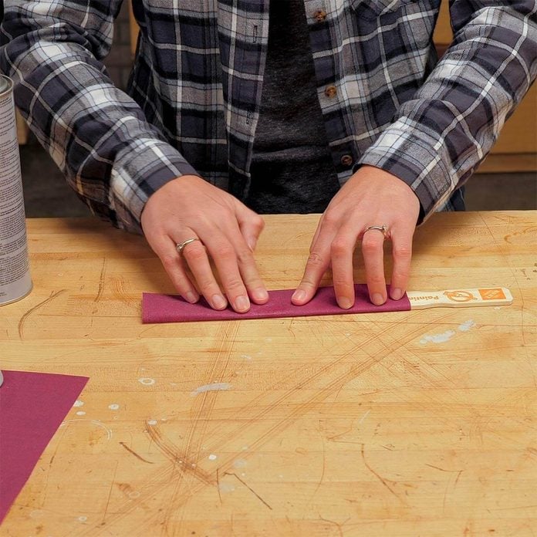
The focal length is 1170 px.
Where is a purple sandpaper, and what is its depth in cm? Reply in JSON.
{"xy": [262, 312], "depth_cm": 99.3}
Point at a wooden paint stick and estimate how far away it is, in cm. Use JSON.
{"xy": [460, 298], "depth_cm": 100.6}
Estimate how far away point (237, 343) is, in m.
0.956
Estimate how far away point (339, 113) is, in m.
1.228
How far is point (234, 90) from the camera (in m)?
1.189
